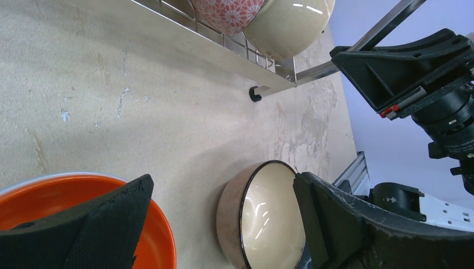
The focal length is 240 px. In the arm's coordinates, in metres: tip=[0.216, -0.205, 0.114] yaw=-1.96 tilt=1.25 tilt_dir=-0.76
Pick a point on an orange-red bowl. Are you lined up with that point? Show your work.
Orange-red bowl: pixel (44, 195)
Spot straight below the gripper: (143, 184)
Error right in the image ≈ -0.080 m
Error up in the image ≈ -0.012 m
Image right, in the arm's axes = (cos(yaw), sin(yaw)) = (cos(-1.96), sin(-1.96)) = (-0.379, -0.925)
Image up, in the arm's axes = (-sin(yaw), cos(yaw)) = (0.925, -0.379)
Move = error right × image right + error up × image up = -0.080 × (-0.379, -0.925) + (-0.012) × (0.925, -0.379) = (0.019, 0.079) m
Goal = tip + move = (0.216, -0.205) + (0.019, 0.079) = (0.235, -0.126) m
Length of the move = √(0.019² + 0.079²) = 0.081 m
Lined up (within 0.02 m)? 0.081 ≥ 0.02, so no
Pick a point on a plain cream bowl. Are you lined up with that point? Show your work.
Plain cream bowl: pixel (288, 23)
Spot straight below the gripper: (143, 184)
Error right in the image ≈ 0.077 m
Error up in the image ≈ 0.156 m
Image right, in the arm's axes = (cos(yaw), sin(yaw)) = (cos(-1.96), sin(-1.96)) = (-0.379, -0.925)
Image up, in the arm's axes = (-sin(yaw), cos(yaw)) = (0.925, -0.379)
Move = error right × image right + error up × image up = 0.077 × (-0.379, -0.925) + 0.156 × (0.925, -0.379) = (0.115, -0.130) m
Goal = tip + move = (0.216, -0.205) + (0.115, -0.130) = (0.331, -0.335) m
Length of the move = √(0.115² + (-0.130)²) = 0.174 m
Lined up (within 0.02 m)? 0.174 ≥ 0.02, so no
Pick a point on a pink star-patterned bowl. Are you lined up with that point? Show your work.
Pink star-patterned bowl: pixel (229, 14)
Spot straight below the gripper: (143, 184)
Error right in the image ≈ 0.025 m
Error up in the image ≈ 0.152 m
Image right, in the arm's axes = (cos(yaw), sin(yaw)) = (cos(-1.96), sin(-1.96)) = (-0.379, -0.925)
Image up, in the arm's axes = (-sin(yaw), cos(yaw)) = (0.925, -0.379)
Move = error right × image right + error up × image up = 0.025 × (-0.379, -0.925) + 0.152 × (0.925, -0.379) = (0.131, -0.081) m
Goal = tip + move = (0.216, -0.205) + (0.131, -0.081) = (0.347, -0.286) m
Length of the move = √(0.131² + (-0.081)²) = 0.154 m
Lined up (within 0.02 m)? 0.154 ≥ 0.02, so no
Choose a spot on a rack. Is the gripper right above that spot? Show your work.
Rack: pixel (221, 47)
Spot straight below the gripper: (143, 184)
Error right in the image ≈ 0.029 m
Error up in the image ≈ 0.124 m
Image right, in the arm's axes = (cos(yaw), sin(yaw)) = (cos(-1.96), sin(-1.96)) = (-0.379, -0.925)
Image up, in the arm's axes = (-sin(yaw), cos(yaw)) = (0.925, -0.379)
Move = error right × image right + error up × image up = 0.029 × (-0.379, -0.925) + 0.124 × (0.925, -0.379) = (0.104, -0.074) m
Goal = tip + move = (0.216, -0.205) + (0.104, -0.074) = (0.320, -0.279) m
Length of the move = √(0.104² + (-0.074)²) = 0.128 m
Lined up (within 0.02 m)? 0.128 ≥ 0.02, so no
